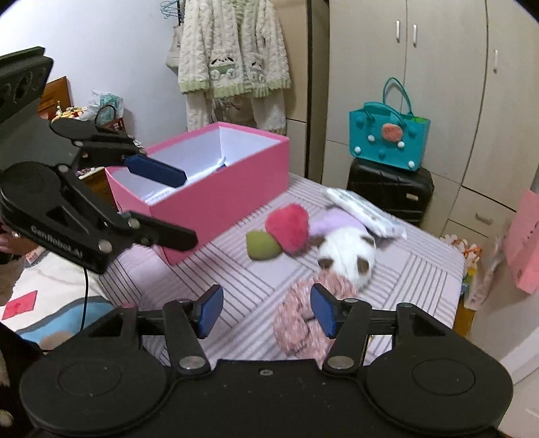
- Straight-line distance, the panda toy near (347, 256) to the speckled pink cloth near (300, 323)? (in cm)
- 9.6 cm
- Is the panda toy small enough across to fit a 10 cm opening?
- yes
- How much distance separates the camera from the striped cloth table cover? (in cm)
- 32.0 cm
